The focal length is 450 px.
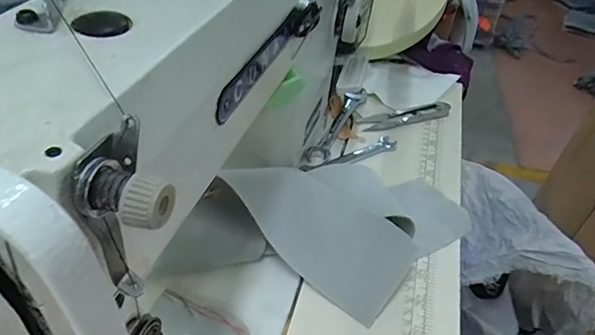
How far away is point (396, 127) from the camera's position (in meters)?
0.495

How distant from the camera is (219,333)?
0.306 m

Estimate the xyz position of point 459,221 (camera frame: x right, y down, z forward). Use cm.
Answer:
(14.4, 4.8, 39.8)

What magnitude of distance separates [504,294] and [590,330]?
23.9 cm

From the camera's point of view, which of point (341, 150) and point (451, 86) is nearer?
point (341, 150)

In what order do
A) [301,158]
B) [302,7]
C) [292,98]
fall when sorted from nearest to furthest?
[302,7]
[292,98]
[301,158]

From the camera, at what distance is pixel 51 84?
14.1 centimetres

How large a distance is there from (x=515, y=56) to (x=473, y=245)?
1.070 metres

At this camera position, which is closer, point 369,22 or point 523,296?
point 369,22

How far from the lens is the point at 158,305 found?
31.1 cm

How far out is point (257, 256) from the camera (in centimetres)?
35.4

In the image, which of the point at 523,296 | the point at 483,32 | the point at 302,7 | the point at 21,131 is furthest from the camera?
the point at 483,32

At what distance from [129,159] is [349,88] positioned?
0.320m

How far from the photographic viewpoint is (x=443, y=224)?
1.296 feet

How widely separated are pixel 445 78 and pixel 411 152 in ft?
0.506

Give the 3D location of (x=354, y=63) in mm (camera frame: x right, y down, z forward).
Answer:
(59, -109, 466)

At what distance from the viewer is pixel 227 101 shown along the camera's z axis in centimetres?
21.5

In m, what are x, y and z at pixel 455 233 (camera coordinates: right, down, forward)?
(0.137, 0.058, 0.389)

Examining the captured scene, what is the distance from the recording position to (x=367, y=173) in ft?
1.319

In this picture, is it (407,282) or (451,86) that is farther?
(451,86)

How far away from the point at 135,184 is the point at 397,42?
1.660 ft

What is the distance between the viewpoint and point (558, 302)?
90.8 centimetres

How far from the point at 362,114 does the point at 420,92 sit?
0.286 feet
